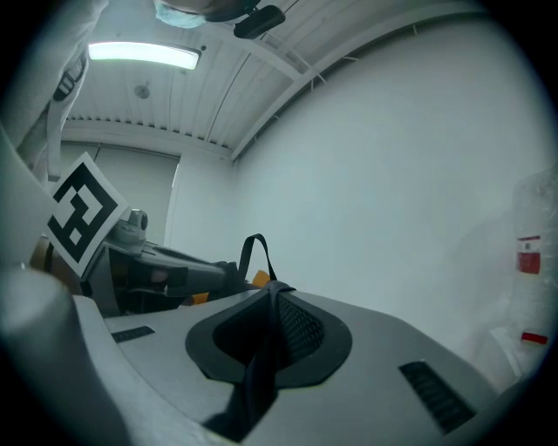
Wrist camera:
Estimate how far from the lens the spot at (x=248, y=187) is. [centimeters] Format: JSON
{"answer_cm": 182.1}
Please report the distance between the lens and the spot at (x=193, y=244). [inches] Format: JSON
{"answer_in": 76.0}
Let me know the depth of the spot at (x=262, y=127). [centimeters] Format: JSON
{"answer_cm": 182.0}
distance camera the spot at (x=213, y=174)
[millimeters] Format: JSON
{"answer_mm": 2207}
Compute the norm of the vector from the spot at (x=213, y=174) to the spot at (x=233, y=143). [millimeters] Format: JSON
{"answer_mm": 735}
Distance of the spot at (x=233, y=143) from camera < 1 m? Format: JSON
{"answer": false}
